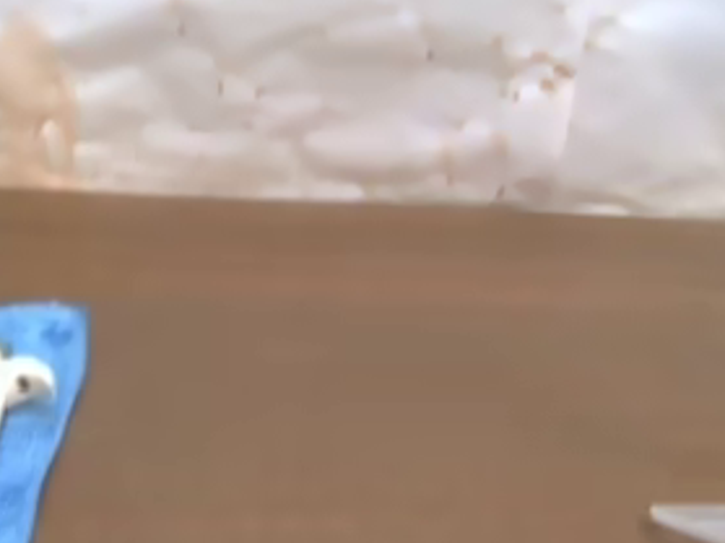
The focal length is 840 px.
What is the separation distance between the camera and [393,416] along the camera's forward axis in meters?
0.409

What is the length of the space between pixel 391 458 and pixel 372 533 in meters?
0.049

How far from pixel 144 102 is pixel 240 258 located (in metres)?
0.142

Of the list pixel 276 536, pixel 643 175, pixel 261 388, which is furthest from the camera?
pixel 643 175

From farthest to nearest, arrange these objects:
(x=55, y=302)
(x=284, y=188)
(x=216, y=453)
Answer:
(x=284, y=188)
(x=55, y=302)
(x=216, y=453)

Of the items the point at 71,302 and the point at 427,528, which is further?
the point at 71,302

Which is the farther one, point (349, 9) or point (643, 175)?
point (643, 175)

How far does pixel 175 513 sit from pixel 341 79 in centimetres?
35.6

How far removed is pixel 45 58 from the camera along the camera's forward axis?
56.1cm

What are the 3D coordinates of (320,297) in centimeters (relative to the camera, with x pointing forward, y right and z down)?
(50.6, -2.6, 1.6)

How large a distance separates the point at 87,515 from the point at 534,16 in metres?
0.451

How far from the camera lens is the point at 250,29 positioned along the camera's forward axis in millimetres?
575

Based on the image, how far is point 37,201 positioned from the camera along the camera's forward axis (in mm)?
576

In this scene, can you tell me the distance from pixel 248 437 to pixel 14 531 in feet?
0.357

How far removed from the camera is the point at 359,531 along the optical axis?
34.1 cm

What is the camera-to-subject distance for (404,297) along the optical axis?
0.518 metres

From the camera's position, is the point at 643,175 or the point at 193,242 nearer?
the point at 193,242

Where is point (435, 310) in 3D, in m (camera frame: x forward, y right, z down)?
(0.506, 0.042, 0.023)

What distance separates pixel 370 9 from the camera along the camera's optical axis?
22.86 inches

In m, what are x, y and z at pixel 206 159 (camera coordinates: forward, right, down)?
(0.609, -0.114, -0.081)

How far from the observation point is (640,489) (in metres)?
0.385

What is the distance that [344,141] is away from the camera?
61.9cm

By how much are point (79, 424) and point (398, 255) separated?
25.5 centimetres
